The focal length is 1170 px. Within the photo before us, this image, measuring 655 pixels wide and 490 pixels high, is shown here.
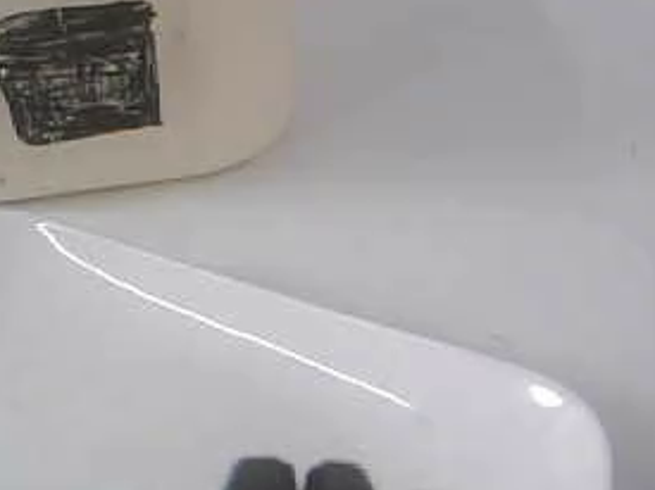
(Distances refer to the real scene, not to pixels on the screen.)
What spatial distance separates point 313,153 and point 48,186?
0.341 ft

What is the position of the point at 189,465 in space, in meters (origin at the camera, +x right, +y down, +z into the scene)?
(-0.040, 0.064, 0.340)

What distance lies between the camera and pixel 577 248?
0.410 metres

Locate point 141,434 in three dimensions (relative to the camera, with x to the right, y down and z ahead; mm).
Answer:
(-56, 57, 350)

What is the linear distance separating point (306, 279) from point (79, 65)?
0.354 feet

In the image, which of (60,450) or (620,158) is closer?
(60,450)

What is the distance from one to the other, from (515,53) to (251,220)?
0.519 feet

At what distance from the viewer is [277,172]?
18.01 inches

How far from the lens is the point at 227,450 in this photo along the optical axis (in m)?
0.344

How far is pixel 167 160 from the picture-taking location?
0.443 meters

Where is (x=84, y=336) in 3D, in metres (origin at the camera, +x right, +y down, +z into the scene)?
(-0.080, 0.030, 0.386)

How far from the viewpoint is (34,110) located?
41.7cm

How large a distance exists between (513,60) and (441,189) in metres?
0.102

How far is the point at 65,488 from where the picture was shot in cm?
33.6

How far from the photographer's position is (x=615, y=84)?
49.4 centimetres

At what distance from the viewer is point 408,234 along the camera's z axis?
42.1 centimetres

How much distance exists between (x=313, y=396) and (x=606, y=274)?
0.111 m

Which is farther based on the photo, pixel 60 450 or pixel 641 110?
pixel 641 110

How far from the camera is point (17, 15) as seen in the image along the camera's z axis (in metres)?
0.386

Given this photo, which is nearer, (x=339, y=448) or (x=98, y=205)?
(x=339, y=448)

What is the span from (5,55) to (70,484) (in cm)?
15.1
